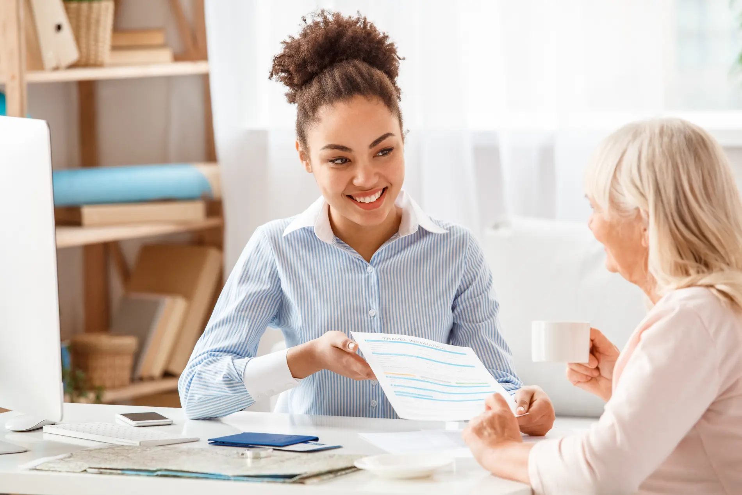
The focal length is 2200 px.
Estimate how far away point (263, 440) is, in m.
3.722
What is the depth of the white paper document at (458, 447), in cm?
375.4
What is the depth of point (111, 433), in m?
3.798
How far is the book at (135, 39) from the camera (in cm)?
616.0
